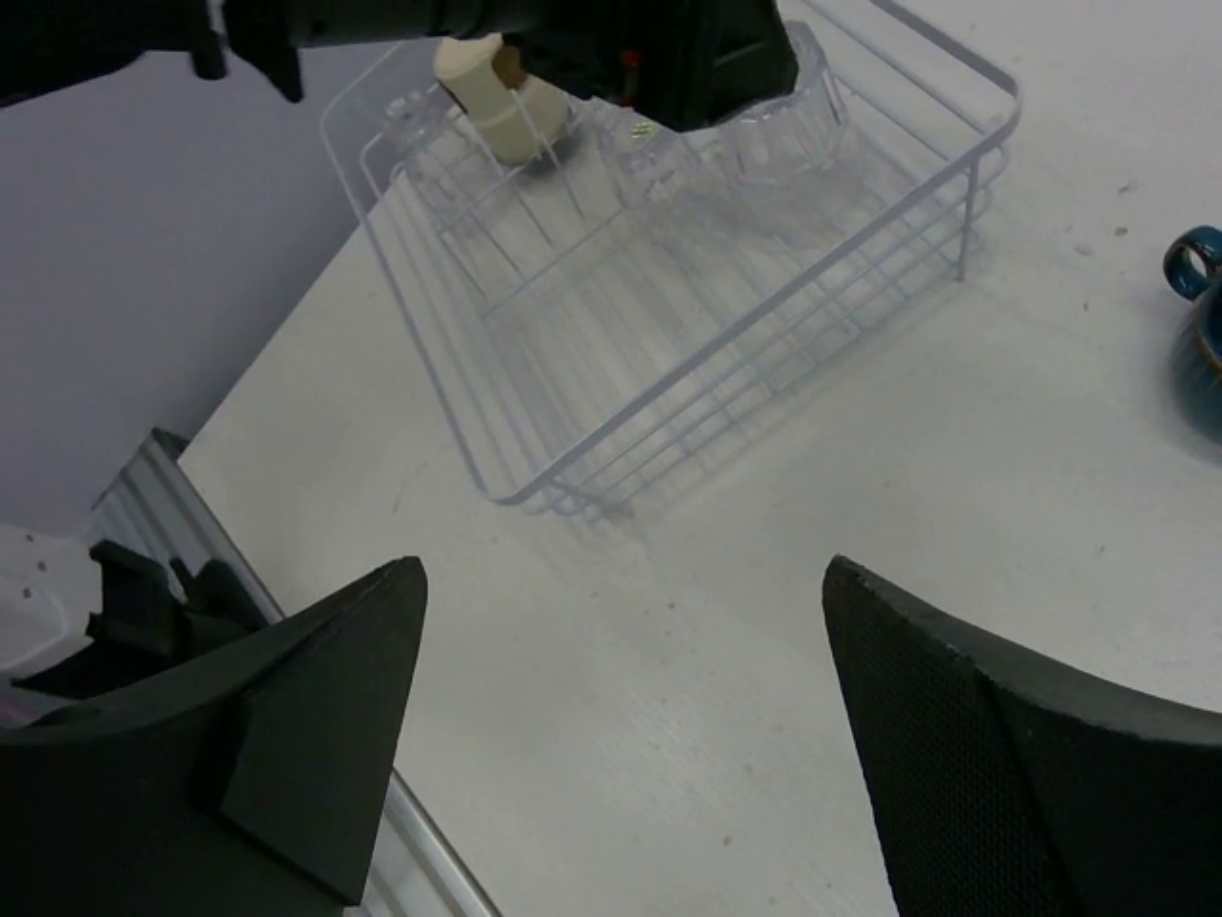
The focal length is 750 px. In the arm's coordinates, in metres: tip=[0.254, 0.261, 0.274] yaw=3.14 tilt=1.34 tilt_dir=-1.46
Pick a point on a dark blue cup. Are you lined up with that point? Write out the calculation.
Dark blue cup: pixel (1194, 256)
Going straight down, the gripper lands at: (857, 716)
Offset right in the picture ~ 0.184 m
Offset up in the picture ~ 0.187 m
Picture right, in the arm's axes = (cos(yaw), sin(yaw)) = (cos(3.14), sin(3.14)) = (-1.000, 0.002)
Picture up, in the arm's axes = (-sin(yaw), cos(yaw)) = (-0.002, -1.000)
Move = offset right * picture right + offset up * picture up = 0.184 * (-1.000, 0.002) + 0.187 * (-0.002, -1.000) = (-0.184, -0.187) m
New position = tip + move = (0.254, 0.261) + (-0.184, -0.187) = (0.070, 0.074) m
Length of the move = sqrt((-0.184)**2 + (-0.187)**2) = 0.262 m
Lined up (within 0.02 m)? 0.262 >= 0.02, so no
